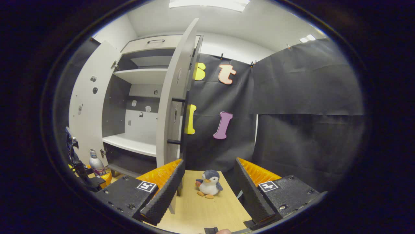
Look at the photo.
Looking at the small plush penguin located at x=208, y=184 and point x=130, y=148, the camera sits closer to point x=130, y=148.
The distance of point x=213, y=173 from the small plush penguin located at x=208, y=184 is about 9.7 centimetres.
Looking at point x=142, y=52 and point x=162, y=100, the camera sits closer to point x=162, y=100.
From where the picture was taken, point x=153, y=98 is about 61.4 centimetres away.
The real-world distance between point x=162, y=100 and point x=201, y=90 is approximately 86.8 centimetres.
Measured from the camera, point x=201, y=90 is 97.8 centimetres away.
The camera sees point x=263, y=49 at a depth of 155.5 centimetres.
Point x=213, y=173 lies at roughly 49.8 centimetres from the camera.
